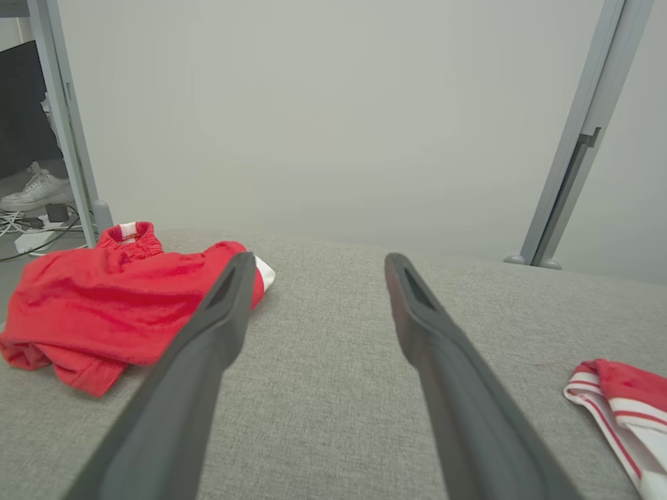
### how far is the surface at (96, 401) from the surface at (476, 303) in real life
It's about 32 centimeters.

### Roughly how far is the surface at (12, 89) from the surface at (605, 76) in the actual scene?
I'd say 175 centimeters.

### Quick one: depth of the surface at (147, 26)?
61 centimeters from the camera.

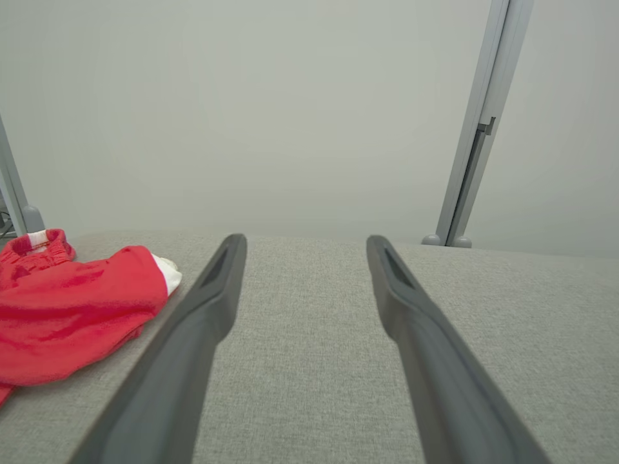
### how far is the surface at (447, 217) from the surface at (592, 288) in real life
It's about 36 centimeters.

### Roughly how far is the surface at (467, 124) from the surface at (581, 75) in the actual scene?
I'd say 22 centimeters.

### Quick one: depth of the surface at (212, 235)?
43 centimeters from the camera.

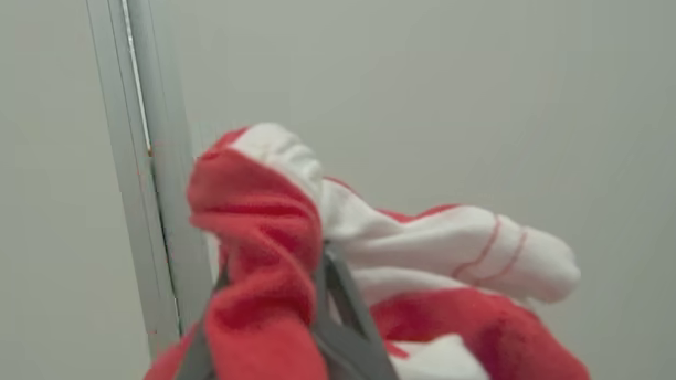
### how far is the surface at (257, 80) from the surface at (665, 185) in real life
It's about 68 centimeters.

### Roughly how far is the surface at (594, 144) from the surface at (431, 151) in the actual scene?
I'd say 29 centimeters.

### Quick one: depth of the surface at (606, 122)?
80 centimeters from the camera.

